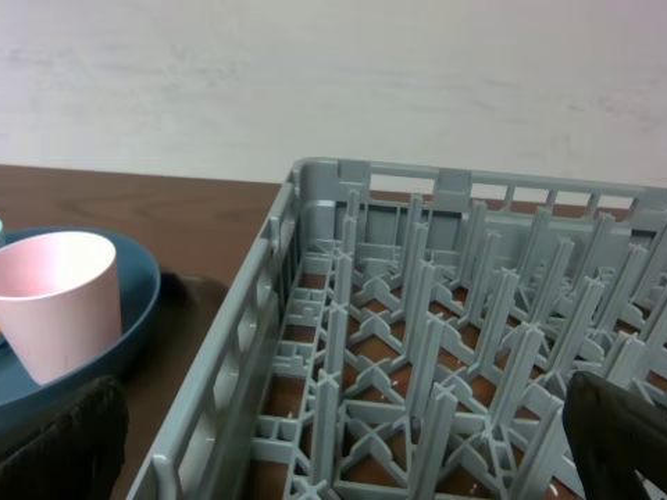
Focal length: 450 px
In the gripper's forward direction, the gap from the tips to the pink cup measures nineteen centimetres.
Distance from the fingertips to the grey rack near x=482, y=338: twenty-five centimetres.
Compared with the fingertips, the pink cup sits off to the side by nineteen centimetres left.
